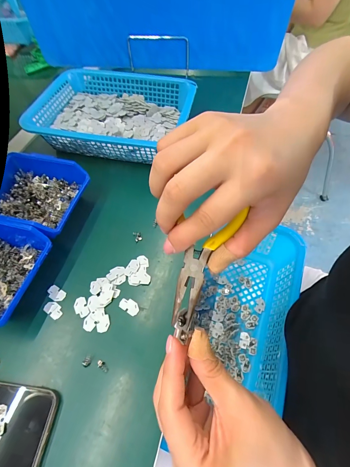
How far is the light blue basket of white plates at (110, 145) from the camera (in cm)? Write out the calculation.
Edges: (33, 103), (184, 122)
Physical size: about 30.0 cm
Size in the image = sqrt((184 - 33)^2 + (122 - 103)^2) = 152 px
Focal length: about 250 px
Distance from the camera = focal length * physical size / size in the image = 250 * 30.0 / 152 = 49.3 cm
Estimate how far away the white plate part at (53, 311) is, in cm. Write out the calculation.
Edges: (46, 303), (61, 316)
Physical size: about 2.5 cm
Size in the image = sqrt((61 - 46)^2 + (316 - 303)^2) = 20 px
Distance from the camera = focal length * physical size / size in the image = 250 * 2.5 / 20 = 31.2 cm
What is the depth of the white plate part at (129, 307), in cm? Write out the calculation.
Edges: (121, 300), (138, 312)
Physical size: about 2.7 cm
Size in the image = sqrt((138 - 121)^2 + (312 - 300)^2) = 21 px
Distance from the camera = focal length * physical size / size in the image = 250 * 2.7 / 21 = 32.1 cm
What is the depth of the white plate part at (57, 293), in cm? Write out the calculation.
Edges: (48, 289), (63, 299)
Physical size: about 2.4 cm
Size in the image = sqrt((63 - 48)^2 + (299 - 289)^2) = 18 px
Distance from the camera = focal length * physical size / size in the image = 250 * 2.4 / 18 = 33.3 cm
